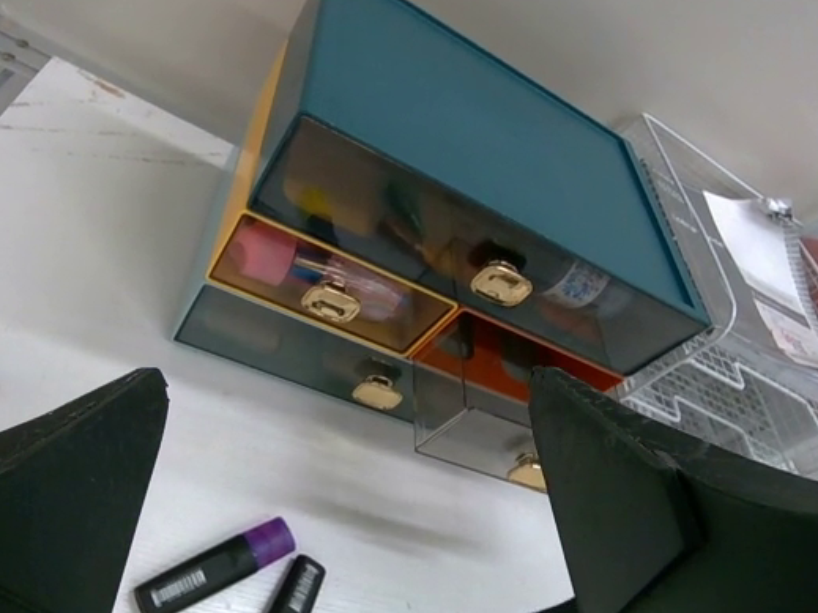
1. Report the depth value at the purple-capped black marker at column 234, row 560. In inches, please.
Its depth is about 15.4 inches.
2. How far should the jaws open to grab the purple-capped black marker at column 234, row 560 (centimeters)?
That'd be about 2.5 centimeters.
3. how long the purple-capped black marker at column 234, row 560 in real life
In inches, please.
around 4.1 inches
